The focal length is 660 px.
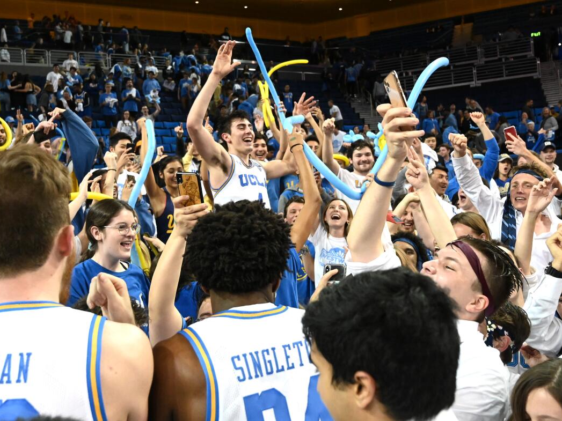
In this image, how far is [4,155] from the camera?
1.67 metres

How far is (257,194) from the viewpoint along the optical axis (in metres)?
5.03

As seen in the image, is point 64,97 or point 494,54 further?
point 494,54

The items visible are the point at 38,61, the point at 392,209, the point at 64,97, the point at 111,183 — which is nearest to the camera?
the point at 111,183

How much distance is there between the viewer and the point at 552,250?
3215 millimetres

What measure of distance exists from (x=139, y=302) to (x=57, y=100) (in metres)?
13.3

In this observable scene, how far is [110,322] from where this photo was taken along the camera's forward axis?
1.66m

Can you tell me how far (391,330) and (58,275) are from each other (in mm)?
869

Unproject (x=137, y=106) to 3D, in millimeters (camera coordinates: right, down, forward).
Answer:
(-3684, -2667, 16947)

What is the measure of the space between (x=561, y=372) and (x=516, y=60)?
2212 centimetres

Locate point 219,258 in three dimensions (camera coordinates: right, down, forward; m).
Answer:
(-0.19, 0.15, 2.02)

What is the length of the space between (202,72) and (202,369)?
60.0 feet

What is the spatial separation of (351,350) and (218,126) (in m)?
4.57

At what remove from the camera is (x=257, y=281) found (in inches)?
80.0

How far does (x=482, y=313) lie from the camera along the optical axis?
252 cm

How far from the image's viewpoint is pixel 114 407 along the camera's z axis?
1590 mm

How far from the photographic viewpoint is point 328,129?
20.4 ft

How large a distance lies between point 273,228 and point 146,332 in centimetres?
125

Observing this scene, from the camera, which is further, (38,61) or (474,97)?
(474,97)

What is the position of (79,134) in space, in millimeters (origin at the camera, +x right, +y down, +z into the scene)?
(-1721, -647, 5651)

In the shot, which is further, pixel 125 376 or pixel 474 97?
pixel 474 97

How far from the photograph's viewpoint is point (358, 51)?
84.5ft

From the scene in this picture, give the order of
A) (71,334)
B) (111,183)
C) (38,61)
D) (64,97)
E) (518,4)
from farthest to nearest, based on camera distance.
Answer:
(518,4) > (38,61) > (64,97) > (111,183) > (71,334)
